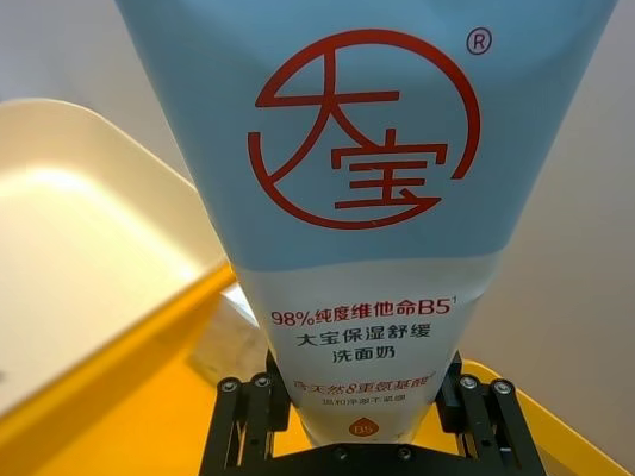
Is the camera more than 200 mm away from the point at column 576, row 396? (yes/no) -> yes
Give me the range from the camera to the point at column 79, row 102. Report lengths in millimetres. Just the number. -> 474
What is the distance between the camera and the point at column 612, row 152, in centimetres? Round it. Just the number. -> 25
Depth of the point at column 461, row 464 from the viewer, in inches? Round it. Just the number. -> 4
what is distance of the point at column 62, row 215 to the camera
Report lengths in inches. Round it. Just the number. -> 18
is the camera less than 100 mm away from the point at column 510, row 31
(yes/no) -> yes
